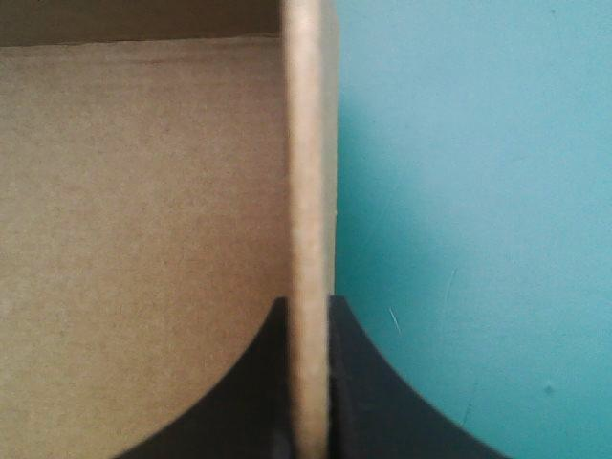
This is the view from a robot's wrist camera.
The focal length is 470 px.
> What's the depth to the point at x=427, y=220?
about 8.7 in
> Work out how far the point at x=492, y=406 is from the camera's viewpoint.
about 8.7 in
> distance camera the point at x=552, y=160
about 8.4 in
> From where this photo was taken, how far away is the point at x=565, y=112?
about 8.3 in
